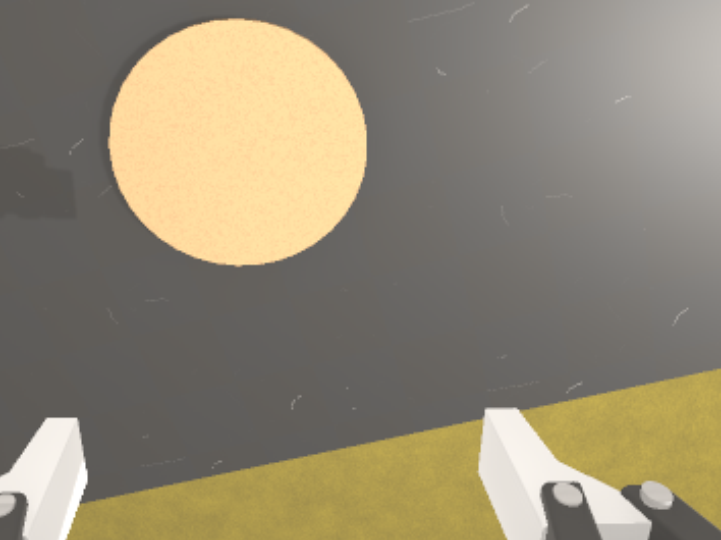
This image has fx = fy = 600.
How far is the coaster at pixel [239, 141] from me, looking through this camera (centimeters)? ~20.9 cm
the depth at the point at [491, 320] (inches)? ~10.5 in
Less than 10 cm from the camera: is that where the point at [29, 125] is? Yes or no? No
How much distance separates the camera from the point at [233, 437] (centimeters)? ~28.3 cm
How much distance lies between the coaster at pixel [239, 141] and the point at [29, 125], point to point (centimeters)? ~7.8 cm
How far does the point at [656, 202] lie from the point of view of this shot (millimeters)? ~246 mm
